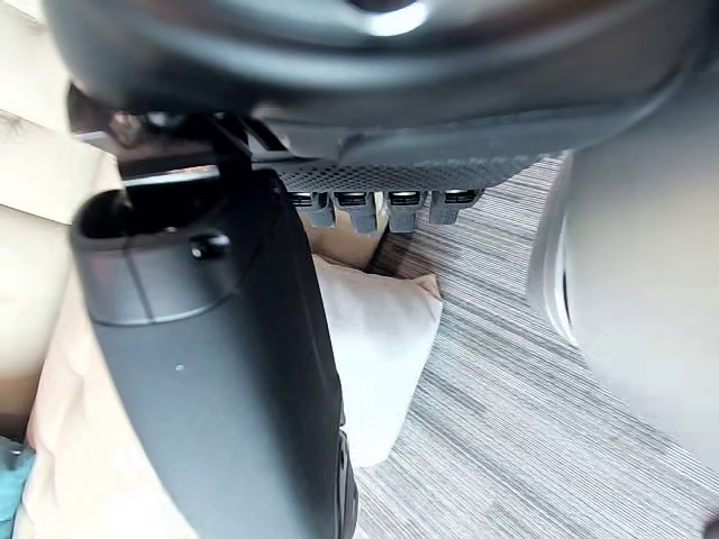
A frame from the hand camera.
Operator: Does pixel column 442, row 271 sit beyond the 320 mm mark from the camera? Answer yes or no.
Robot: yes
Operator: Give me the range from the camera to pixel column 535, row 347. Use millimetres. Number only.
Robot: 583
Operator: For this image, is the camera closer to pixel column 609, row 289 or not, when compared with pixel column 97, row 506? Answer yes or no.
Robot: yes
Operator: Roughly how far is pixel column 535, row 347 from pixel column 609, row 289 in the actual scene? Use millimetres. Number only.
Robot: 570
